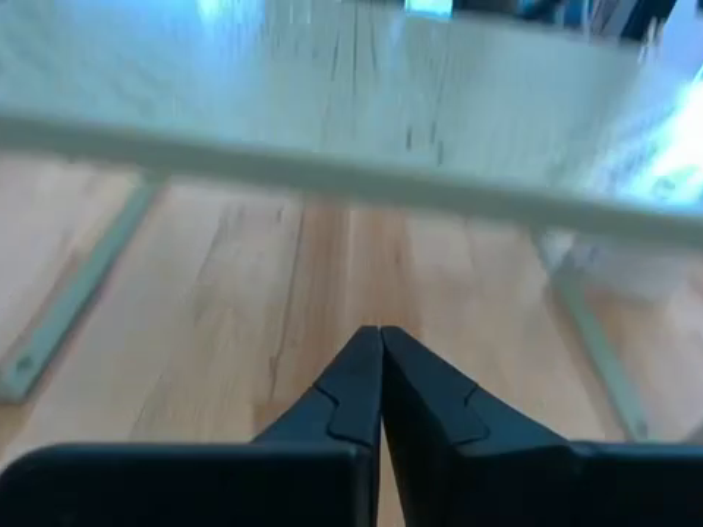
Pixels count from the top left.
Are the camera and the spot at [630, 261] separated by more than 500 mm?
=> nope
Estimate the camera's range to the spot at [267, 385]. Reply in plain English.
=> The depth is 237 mm.
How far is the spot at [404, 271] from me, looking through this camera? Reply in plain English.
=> I'd estimate 319 mm.
